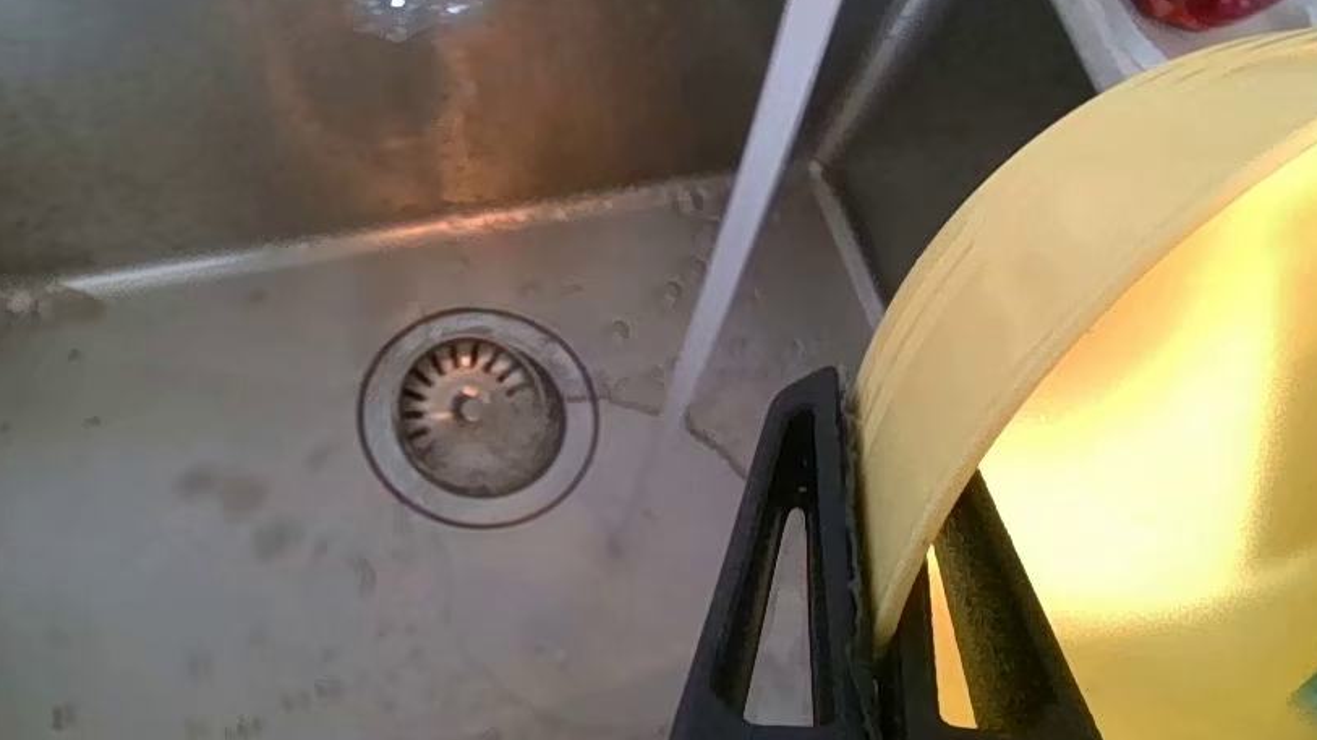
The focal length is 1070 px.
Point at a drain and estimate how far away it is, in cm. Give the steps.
Location: (478, 407)
Edges: (360, 418), (595, 418)
Size in the image = 595 − 360 = 235 px
Real size ≈ 11.8 cm
Distance = focal length × real size / size in the image = 1070 × 11.8 / 235 = 53.7 cm
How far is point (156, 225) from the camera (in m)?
0.500
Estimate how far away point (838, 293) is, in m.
0.628
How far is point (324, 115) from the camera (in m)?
0.471
